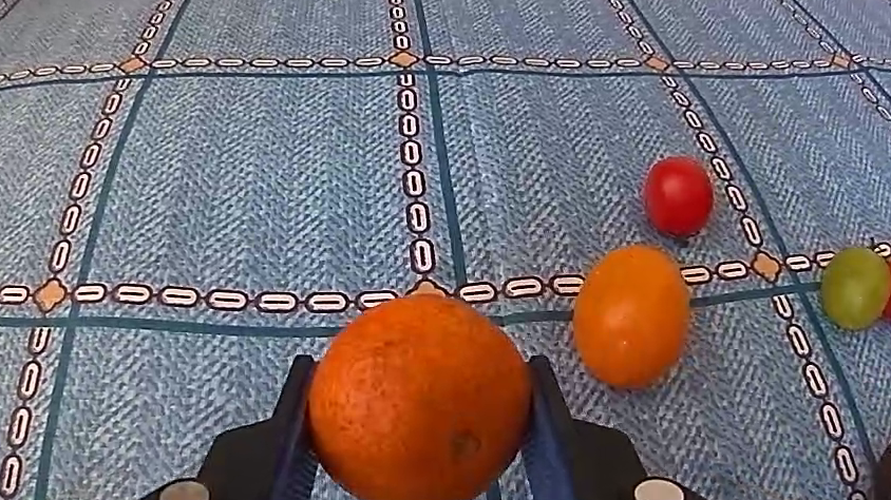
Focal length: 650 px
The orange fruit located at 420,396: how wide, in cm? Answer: I'd estimate 3.5 cm.
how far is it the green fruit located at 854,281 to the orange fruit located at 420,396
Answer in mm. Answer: ~174 mm
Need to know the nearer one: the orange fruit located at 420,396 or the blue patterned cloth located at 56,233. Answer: The nearer one is the orange fruit.
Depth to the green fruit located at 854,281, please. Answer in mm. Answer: The green fruit located at 854,281 sits about 186 mm away.
